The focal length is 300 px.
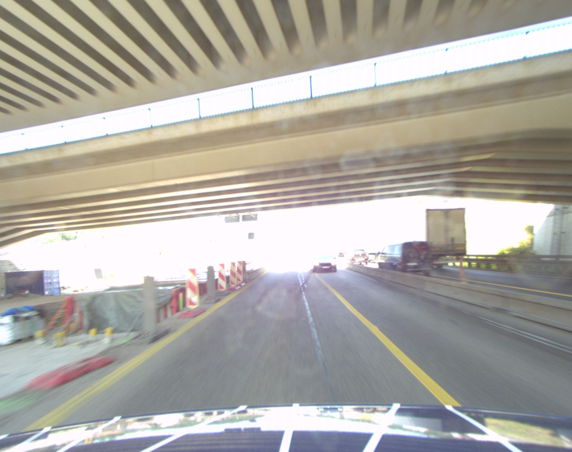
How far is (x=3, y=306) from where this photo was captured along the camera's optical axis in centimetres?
1572

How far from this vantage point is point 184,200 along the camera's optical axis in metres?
18.1

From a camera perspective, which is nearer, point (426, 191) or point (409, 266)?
point (409, 266)

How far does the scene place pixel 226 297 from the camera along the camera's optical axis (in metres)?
11.4

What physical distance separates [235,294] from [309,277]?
738 centimetres

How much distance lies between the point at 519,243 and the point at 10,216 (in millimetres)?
34435

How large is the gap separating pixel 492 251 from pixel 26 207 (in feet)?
108

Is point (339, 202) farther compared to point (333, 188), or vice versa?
point (339, 202)

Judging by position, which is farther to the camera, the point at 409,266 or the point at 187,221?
the point at 187,221

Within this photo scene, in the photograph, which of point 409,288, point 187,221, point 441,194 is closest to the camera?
point 409,288

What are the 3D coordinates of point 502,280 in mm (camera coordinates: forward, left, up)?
(12875, -9808, -2445)

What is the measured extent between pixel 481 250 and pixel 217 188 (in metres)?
22.3

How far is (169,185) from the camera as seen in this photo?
47.4ft

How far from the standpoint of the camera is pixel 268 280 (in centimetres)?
1786

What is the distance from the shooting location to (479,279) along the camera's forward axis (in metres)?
13.5

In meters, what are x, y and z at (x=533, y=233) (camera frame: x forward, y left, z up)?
(21.99, -18.93, -0.60)

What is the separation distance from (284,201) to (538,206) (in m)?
18.5

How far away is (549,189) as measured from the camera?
16.0m

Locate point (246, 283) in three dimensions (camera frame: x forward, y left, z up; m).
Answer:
(15.99, 2.12, -3.17)

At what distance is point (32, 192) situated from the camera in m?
16.5

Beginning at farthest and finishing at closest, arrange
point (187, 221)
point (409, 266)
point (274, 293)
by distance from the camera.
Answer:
point (187, 221) > point (409, 266) > point (274, 293)

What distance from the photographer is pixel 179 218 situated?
2409cm

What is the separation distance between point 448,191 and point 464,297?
43.6 ft
